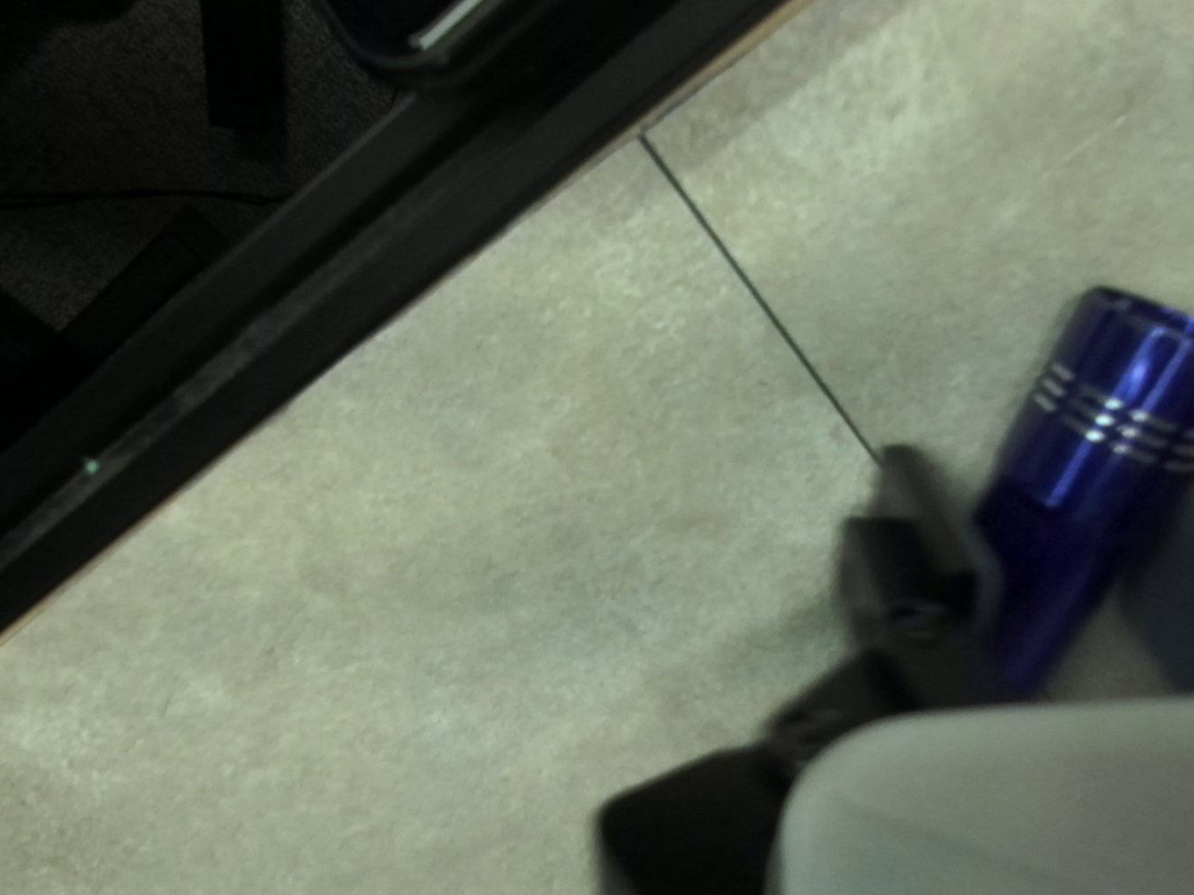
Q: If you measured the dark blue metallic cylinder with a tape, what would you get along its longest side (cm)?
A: roughly 5 centimetres
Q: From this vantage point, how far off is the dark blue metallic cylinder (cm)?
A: roughly 13 centimetres
